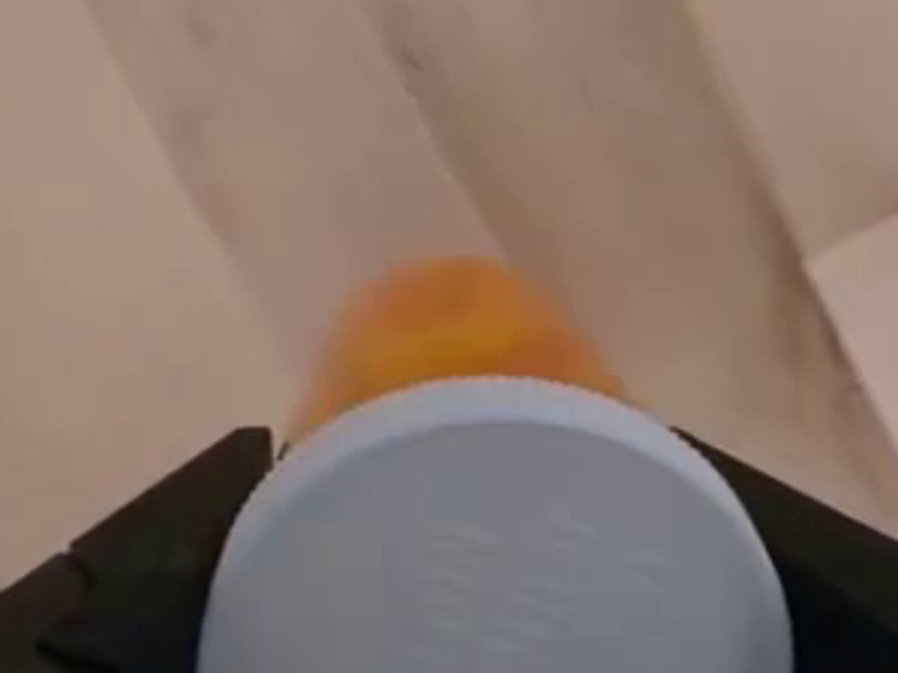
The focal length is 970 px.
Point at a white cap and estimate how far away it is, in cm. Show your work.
Pixel: (497, 632)
Edge pixels: (211, 605), (782, 605)
Size in pixels = 782 − 211 = 571 px
Real size ≈ 4.1 cm
Depth = focal length × real size / size in pixels = 970 × 4.1 / 571 = 7.0 cm
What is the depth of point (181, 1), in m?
0.179
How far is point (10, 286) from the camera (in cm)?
19.5
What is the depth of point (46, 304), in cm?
19.5
